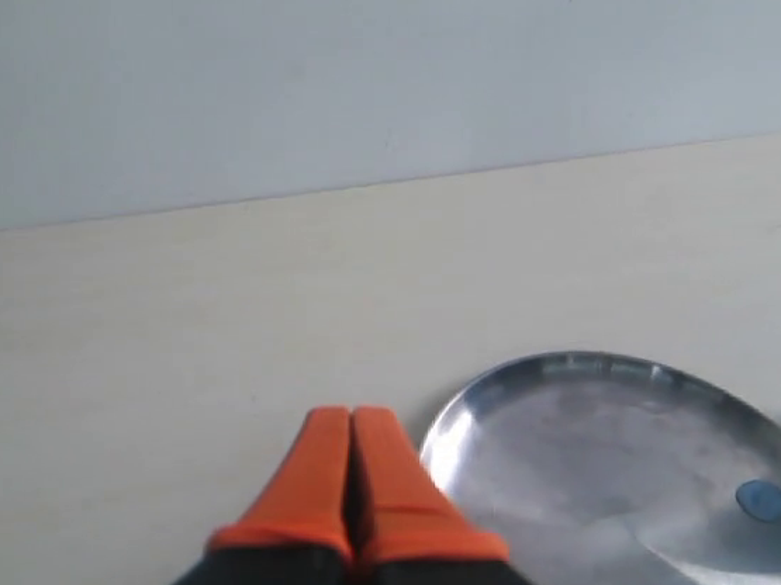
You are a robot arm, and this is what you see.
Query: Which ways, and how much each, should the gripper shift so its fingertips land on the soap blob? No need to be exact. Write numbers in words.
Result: right by two hundred forty-five millimetres, down by two hundred millimetres and forward by two hundred forty-six millimetres
